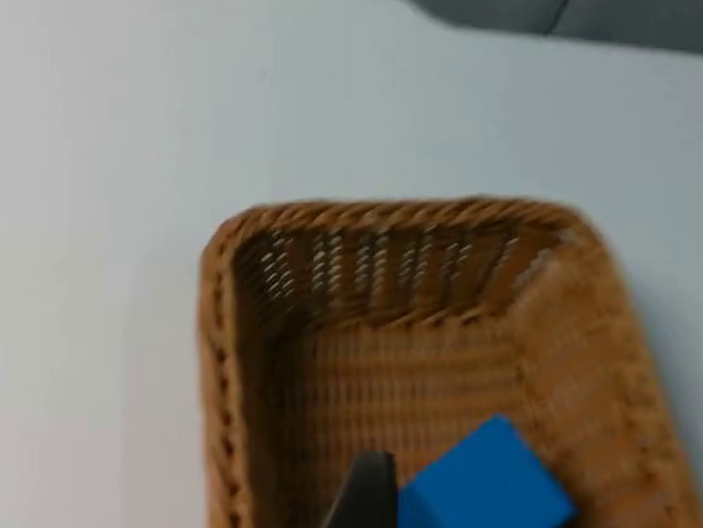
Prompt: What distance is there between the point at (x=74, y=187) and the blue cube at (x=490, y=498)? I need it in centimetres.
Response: About 26.6 cm, straight-line.

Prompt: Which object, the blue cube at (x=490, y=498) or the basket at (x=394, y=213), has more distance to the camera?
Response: The basket is more distant.

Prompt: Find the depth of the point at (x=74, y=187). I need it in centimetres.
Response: Roughly 42.4 cm from the viewpoint.

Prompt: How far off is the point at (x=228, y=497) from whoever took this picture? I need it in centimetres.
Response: Maybe 29.6 cm.

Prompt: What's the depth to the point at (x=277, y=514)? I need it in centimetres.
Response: It's roughly 35.1 cm from the lens.

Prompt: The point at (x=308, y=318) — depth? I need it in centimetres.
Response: Depth: 40.1 cm.

